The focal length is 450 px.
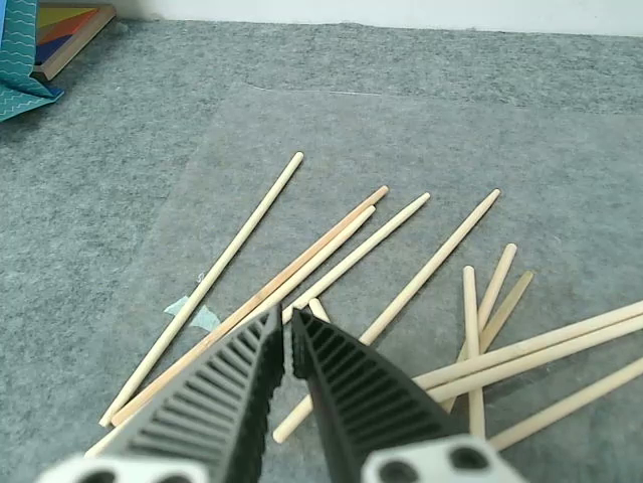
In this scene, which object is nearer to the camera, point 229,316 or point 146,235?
point 229,316

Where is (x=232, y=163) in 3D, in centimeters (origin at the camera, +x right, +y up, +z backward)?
(-5.9, 5.2, -30.3)

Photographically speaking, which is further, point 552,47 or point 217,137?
point 552,47

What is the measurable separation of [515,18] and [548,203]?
7.78 inches

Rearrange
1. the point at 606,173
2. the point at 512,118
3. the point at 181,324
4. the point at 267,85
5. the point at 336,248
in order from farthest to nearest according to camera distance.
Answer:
the point at 267,85, the point at 512,118, the point at 606,173, the point at 336,248, the point at 181,324

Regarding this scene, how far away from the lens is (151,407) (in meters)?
0.089

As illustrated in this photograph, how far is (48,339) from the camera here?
9.10 inches

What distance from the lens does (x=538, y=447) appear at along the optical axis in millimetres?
188

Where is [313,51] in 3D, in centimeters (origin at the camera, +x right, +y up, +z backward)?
(-0.5, 15.9, -38.1)

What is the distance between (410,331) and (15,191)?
10.52 inches

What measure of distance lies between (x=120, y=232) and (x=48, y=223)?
48mm

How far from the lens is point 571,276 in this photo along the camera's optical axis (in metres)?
0.236

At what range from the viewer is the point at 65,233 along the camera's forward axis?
27.4 cm

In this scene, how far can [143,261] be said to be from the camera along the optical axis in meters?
0.258

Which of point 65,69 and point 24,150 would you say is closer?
point 24,150

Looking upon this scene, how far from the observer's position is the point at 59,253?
26.5 centimetres

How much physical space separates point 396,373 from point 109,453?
5.7 cm

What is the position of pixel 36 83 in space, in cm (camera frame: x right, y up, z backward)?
(-21.1, 11.8, -33.7)

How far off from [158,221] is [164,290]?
2.00 inches

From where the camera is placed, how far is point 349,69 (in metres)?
0.361

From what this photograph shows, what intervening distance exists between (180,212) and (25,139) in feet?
0.495

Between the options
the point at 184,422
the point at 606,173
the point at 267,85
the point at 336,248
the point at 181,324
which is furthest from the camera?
the point at 267,85

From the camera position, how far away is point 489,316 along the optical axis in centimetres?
22.4
